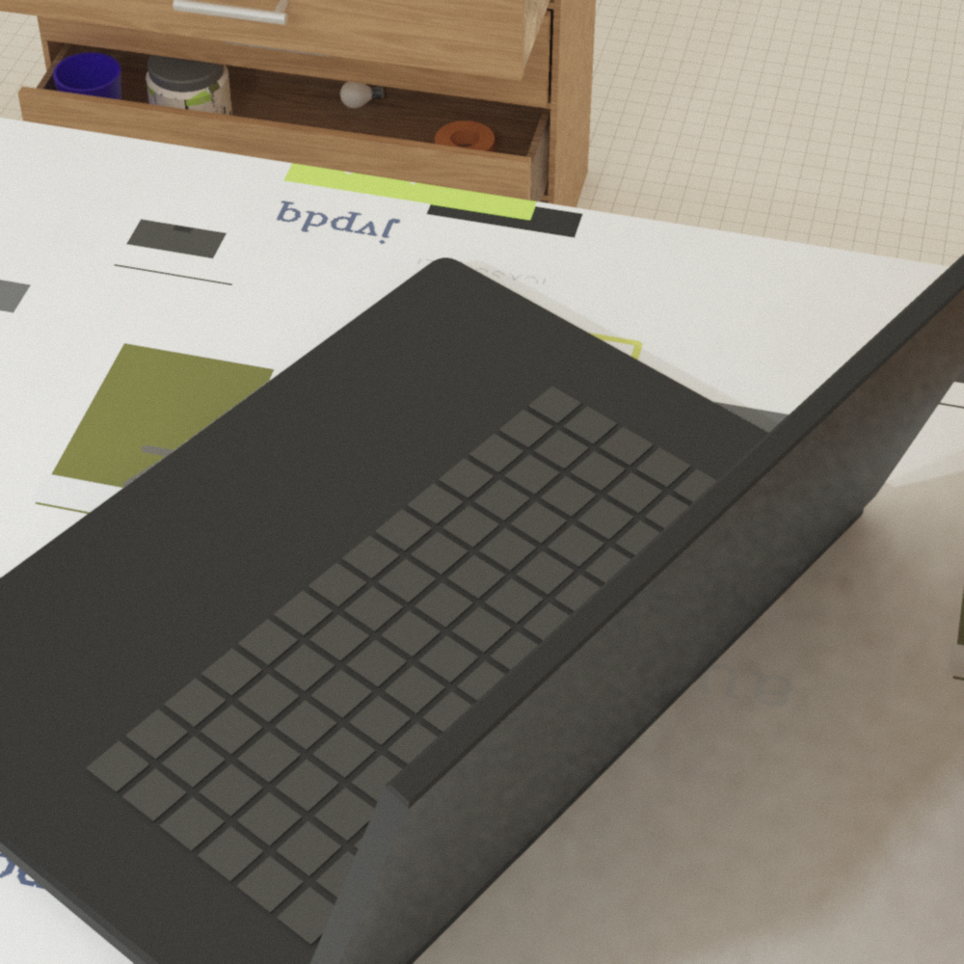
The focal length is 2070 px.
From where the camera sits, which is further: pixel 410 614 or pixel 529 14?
pixel 529 14

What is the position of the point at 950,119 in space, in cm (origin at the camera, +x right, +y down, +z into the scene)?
(58.2, -45.0, 257.4)

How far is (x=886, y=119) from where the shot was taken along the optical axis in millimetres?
2574

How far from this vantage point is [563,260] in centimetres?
95.8

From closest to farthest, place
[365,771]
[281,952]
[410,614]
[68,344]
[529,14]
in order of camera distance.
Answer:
[281,952] < [365,771] < [410,614] < [68,344] < [529,14]

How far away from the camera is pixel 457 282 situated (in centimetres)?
92.8

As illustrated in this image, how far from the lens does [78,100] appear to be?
218.8 centimetres

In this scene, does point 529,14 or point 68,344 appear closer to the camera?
point 68,344

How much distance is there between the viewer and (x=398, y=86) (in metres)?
2.184

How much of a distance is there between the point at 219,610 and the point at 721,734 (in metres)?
0.196

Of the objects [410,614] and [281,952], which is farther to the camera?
[410,614]

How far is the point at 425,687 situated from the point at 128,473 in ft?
0.579

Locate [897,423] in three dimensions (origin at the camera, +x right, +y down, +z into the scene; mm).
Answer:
(145, -20, 725)

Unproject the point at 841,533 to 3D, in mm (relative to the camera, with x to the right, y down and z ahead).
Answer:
(144, 21, 832)

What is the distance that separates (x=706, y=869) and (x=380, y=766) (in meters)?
0.120

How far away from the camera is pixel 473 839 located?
61.1 centimetres

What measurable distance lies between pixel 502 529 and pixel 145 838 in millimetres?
193

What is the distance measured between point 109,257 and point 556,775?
408 mm

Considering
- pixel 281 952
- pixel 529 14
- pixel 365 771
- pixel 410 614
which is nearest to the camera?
pixel 281 952

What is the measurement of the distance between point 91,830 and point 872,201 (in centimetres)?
189.2

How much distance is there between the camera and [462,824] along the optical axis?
573mm

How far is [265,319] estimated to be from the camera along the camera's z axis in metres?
0.928

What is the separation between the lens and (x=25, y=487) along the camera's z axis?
2.804 feet
